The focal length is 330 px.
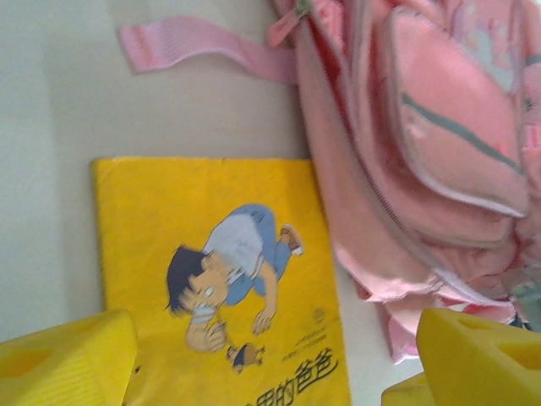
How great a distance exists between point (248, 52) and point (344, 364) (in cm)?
22.5

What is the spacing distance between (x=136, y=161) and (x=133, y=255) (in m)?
0.048

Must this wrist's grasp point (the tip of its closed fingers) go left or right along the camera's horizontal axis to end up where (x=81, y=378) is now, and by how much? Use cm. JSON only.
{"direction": "left", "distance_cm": 4.2}

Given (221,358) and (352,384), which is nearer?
(221,358)

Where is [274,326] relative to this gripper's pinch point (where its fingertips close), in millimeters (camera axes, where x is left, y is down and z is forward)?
(0, 42, 109)

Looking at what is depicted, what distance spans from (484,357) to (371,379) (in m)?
0.230

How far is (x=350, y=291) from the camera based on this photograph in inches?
10.23

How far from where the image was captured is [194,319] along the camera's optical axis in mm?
176

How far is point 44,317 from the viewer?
149mm

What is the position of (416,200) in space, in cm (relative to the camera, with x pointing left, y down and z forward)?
(-10.5, -0.1, 23.9)

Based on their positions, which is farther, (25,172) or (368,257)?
(368,257)

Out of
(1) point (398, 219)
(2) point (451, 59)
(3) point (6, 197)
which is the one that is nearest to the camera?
(3) point (6, 197)

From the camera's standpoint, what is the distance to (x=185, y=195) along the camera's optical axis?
0.604 feet

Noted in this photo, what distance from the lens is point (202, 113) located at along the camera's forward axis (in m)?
0.204

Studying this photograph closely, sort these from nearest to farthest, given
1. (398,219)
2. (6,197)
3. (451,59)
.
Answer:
(6,197), (398,219), (451,59)

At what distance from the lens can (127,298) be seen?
0.528ft

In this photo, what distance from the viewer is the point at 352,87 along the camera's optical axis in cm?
21.2

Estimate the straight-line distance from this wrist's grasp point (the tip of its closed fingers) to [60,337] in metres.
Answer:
0.053

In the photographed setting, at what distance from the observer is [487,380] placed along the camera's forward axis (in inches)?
2.54

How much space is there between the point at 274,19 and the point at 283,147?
97mm

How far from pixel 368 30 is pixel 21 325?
0.851 feet

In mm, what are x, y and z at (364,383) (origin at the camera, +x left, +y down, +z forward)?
(-73, 143, 258)

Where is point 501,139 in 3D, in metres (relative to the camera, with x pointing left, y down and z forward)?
(-0.228, -0.060, 0.325)

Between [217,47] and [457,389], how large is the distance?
20.7 centimetres

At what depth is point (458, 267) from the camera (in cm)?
26.6

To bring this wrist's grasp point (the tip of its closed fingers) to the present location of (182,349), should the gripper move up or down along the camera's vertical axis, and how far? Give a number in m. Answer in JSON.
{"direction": "down", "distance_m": 0.042}

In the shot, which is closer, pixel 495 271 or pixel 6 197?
pixel 6 197
